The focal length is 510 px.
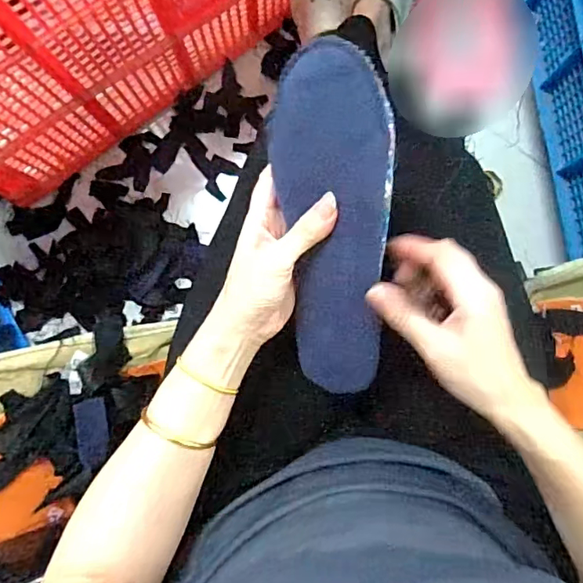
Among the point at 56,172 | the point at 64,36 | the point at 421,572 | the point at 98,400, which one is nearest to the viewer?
the point at 421,572

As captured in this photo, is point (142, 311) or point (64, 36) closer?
point (64, 36)

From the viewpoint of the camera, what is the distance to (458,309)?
34.4 cm

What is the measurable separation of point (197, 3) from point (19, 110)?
0.919 ft

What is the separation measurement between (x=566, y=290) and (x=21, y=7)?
2.061 ft

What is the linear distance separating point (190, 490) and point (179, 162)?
0.60 m

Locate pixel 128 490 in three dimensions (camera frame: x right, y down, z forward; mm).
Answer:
(-112, 136, 383)

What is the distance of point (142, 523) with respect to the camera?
38.5cm

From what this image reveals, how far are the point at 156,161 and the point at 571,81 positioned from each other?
2.197ft

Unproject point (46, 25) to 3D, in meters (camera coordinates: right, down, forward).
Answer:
(-0.276, -0.302, 0.559)

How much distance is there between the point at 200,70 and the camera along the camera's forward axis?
856mm

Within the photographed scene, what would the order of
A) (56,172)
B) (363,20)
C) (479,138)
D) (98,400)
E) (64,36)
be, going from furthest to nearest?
1. (479,138)
2. (56,172)
3. (363,20)
4. (64,36)
5. (98,400)

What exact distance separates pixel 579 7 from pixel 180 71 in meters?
0.61

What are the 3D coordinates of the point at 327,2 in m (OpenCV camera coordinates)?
(0.055, -0.447, 0.736)

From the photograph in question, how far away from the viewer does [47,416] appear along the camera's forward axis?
0.47 metres

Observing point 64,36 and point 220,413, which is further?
point 64,36

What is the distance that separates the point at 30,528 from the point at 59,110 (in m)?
0.53

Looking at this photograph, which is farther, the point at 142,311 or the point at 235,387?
the point at 142,311

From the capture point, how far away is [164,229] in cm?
84.4

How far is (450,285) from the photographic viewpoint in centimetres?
34.7

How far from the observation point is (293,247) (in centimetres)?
35.3

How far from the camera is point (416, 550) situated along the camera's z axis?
0.34m

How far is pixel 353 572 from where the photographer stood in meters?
0.31
